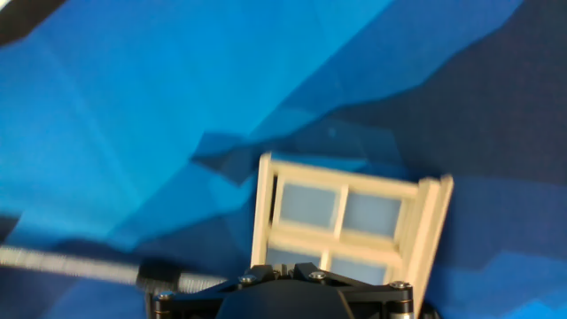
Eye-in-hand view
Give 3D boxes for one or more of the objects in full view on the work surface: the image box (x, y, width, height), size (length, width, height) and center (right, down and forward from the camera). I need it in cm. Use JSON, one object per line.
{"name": "wooden toy window frame", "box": [252, 153, 202, 156], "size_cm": [17.2, 11.8, 2.1], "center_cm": [5.7, 6.0, 37.6]}

